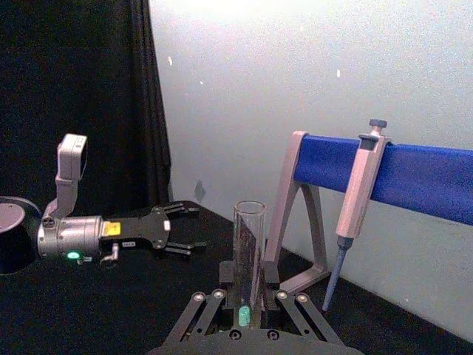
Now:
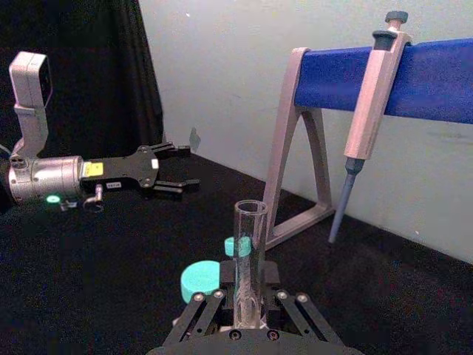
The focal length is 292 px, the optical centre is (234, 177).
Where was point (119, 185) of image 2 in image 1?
[133, 244]
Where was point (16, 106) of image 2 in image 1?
[57, 178]
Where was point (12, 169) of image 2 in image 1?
[41, 228]
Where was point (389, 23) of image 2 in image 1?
[372, 127]
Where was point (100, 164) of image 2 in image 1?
[118, 224]
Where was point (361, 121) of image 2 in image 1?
[350, 206]
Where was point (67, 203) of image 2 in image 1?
[84, 257]
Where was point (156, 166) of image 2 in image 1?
[168, 228]
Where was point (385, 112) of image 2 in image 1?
[371, 198]
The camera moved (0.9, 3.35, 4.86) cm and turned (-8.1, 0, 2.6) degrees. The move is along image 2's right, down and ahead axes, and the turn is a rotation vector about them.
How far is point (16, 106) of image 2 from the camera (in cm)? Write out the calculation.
Match in image 1: (57, 178)
Lens distortion: small
With the camera's turn undone = (57, 178) rotated by (8.1, 0, -2.6) degrees = (55, 145)
Disparity in x = 55 - 16 = 39 px
Pixels from centre = 55 - 234 = -179 px
Depth = (focal length * move right - pixels from centre * move ahead) / disparity = (292 * 0.9 - (-179) * 4.86) / 39 = (262.8 - (-869.94)) / 39 = 1132.74 / 39 = 29.0 cm
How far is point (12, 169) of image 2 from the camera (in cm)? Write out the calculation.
Match in image 1: (41, 228)
Lens distortion: small
With the camera's turn undone = (41, 228) rotated by (8.1, 0, -2.6) degrees = (46, 195)
Disparity in x = 46 - 12 = 34 px
Pixels from centre = 46 - 234 = -188 px
Depth = (focal length * move right - pixels from centre * move ahead) / disparity = (292 * 0.9 - (-188) * 4.86) / 34 = (262.8 - (-913.68)) / 34 = 1176.48 / 34 = 34.6 cm
